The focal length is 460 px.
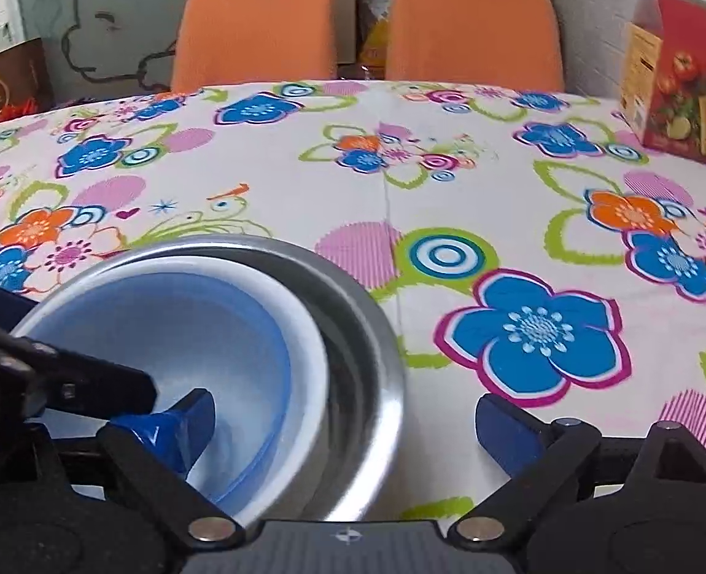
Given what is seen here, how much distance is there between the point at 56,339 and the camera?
14.3 centimetres

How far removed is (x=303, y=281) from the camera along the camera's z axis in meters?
0.147

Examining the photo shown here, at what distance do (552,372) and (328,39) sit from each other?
81.5 centimetres

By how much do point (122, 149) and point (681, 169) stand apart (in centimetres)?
51.7

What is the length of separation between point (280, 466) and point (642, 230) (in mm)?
272

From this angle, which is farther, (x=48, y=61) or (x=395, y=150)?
(x=48, y=61)

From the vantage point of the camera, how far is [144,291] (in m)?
0.156

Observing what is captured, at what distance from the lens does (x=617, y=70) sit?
78.7cm

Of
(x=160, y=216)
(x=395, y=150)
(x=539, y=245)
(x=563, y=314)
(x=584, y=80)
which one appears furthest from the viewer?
(x=584, y=80)

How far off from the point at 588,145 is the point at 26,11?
194.1 centimetres

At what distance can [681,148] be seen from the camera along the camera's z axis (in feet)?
1.131

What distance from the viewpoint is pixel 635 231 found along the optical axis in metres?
0.254

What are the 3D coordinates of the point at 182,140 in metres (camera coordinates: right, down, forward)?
(-0.153, -0.132, 0.378)

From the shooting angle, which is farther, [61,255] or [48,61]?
[48,61]

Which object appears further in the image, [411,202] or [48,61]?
[48,61]

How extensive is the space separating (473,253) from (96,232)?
236 millimetres

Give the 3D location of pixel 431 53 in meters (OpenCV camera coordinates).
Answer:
(0.158, -0.467, 0.824)

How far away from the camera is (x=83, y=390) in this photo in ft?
0.369

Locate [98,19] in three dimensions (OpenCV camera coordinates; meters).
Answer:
(-0.907, -0.952, 1.247)

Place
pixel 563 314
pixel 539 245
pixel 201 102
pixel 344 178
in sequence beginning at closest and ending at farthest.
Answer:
pixel 563 314, pixel 539 245, pixel 344 178, pixel 201 102

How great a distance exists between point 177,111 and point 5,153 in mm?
235

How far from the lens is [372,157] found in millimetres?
330

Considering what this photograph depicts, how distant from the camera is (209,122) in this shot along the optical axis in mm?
406
